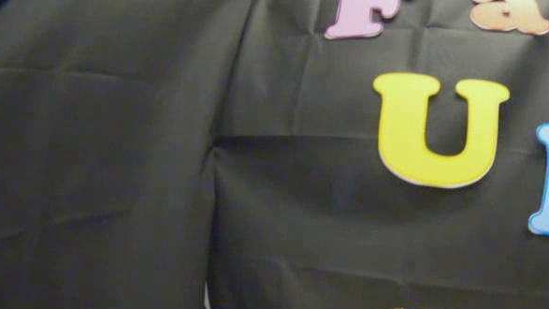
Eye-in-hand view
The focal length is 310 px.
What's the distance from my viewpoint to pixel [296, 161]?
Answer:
approximately 33.7 inches
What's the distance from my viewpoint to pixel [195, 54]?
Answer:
approximately 36.5 inches
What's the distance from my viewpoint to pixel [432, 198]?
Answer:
approximately 26.0 inches
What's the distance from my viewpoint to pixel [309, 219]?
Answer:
approximately 31.6 inches
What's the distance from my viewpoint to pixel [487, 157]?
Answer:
approximately 23.4 inches
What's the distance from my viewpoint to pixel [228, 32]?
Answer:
approximately 40.3 inches
